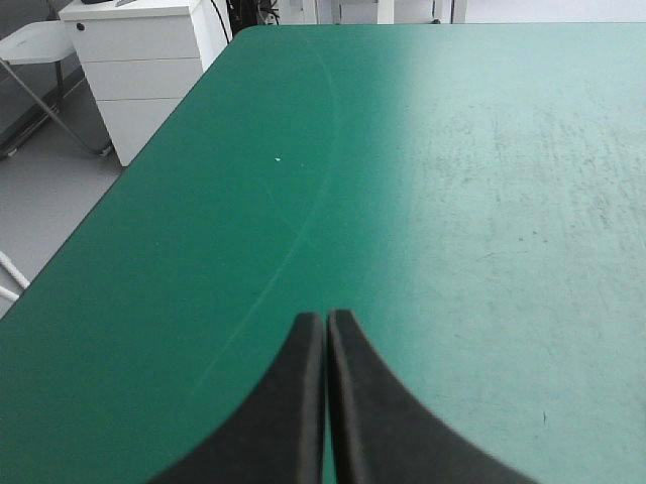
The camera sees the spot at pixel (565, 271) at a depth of 35 cm.
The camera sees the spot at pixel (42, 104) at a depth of 188 cm.
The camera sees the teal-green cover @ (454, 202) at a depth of 42 cm.
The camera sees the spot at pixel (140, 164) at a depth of 50 cm.
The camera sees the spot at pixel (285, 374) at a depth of 9 cm.
